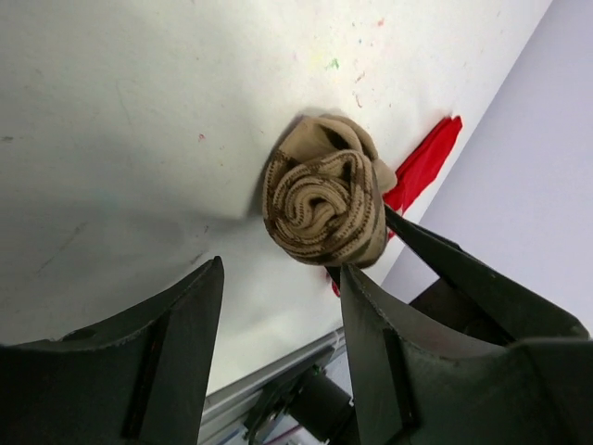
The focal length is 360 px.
Not the pixel distance, the real one: how far is the spot at pixel x=153, y=235 from the spot at pixel x=232, y=293?
(A) 4.6 cm
(B) 13.9 cm
(C) 24.1 cm
(D) 8.0 cm
=> D
The spot at pixel x=208, y=425 is how far from the camera?
(A) 49.0 cm
(B) 27.6 cm
=> B
Tell me the distance between the camera and the spot at pixel x=134, y=322.
(A) 21.1 cm
(B) 8.3 cm
(C) 13.2 cm
=> B
Does the spot at pixel x=232, y=293 appear deeper in the image than the spot at pixel x=144, y=155?
(A) No
(B) Yes
=> B
The spot at pixel x=155, y=153 — depth?
(A) 4.5 cm
(B) 10.9 cm
(C) 7.0 cm
(D) 2.9 cm
=> B
What's the camera depth reading for the spot at pixel x=153, y=235?
(A) 12.6 cm
(B) 6.7 cm
(C) 3.5 cm
(D) 1.9 cm
=> A
